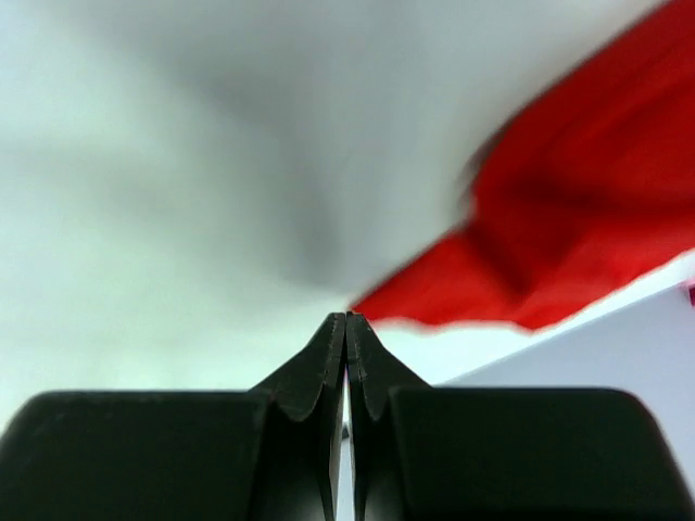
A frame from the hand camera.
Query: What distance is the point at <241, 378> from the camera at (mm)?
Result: 213 mm.
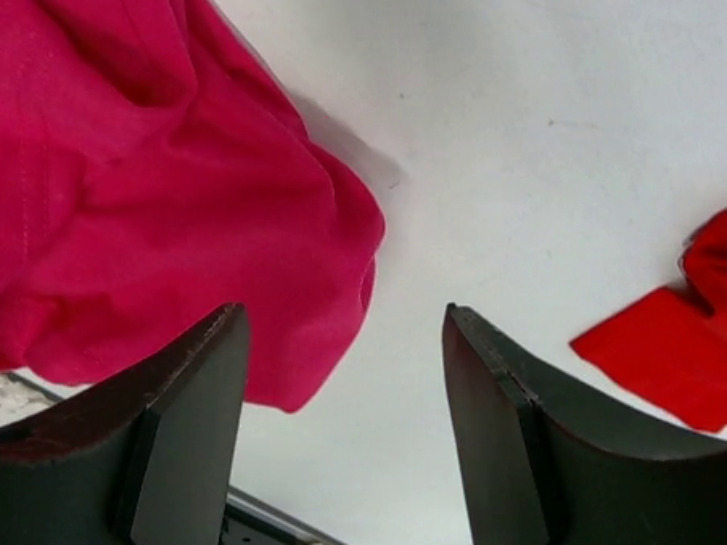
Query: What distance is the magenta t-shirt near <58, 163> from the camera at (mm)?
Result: 208 mm.
